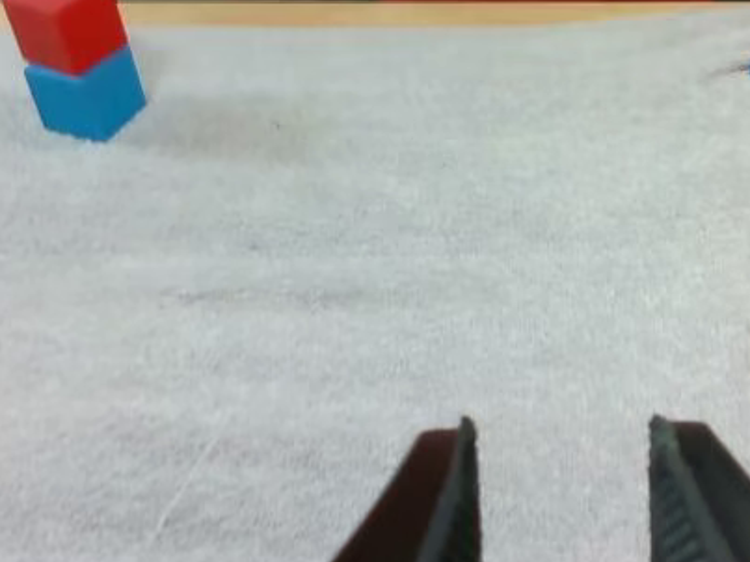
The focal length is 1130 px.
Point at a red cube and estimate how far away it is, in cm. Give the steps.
Position in the image: (64, 15)
Endpoints: (15, 37), (115, 0)
Size in pixels = sqrt((115 - 15)^2 + (37 - 0)^2) = 107 px
True size: about 5.3 cm
Depth = focal length * true size / size in pixels = 1130 * 5.3 / 107 = 56.0 cm
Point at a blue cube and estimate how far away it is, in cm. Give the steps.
Position in the image: (88, 105)
Endpoints: (38, 109), (139, 87)
Size in pixels = sqrt((139 - 38)^2 + (109 - 87)^2) = 103 px
True size: about 5.4 cm
Depth = focal length * true size / size in pixels = 1130 * 5.4 / 103 = 59.2 cm
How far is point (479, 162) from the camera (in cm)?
60.4
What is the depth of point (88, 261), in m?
0.551
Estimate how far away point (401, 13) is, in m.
0.715
